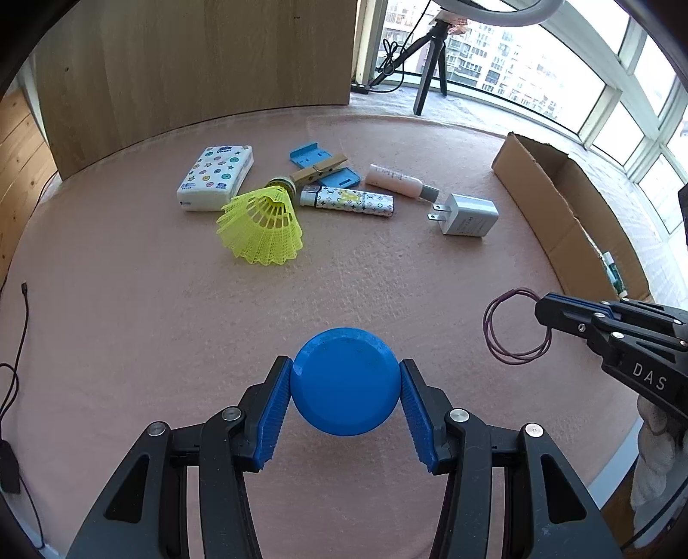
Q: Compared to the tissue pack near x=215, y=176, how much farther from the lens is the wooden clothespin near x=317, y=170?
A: 30mm
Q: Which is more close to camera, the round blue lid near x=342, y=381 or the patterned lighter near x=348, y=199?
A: The round blue lid
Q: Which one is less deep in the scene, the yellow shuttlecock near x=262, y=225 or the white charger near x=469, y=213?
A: The yellow shuttlecock
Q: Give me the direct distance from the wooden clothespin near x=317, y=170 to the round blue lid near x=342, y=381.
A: 193mm
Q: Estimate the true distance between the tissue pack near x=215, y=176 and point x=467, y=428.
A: 244mm
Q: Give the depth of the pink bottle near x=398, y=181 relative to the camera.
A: 229mm
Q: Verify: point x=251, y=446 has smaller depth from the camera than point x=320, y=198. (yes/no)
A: Yes
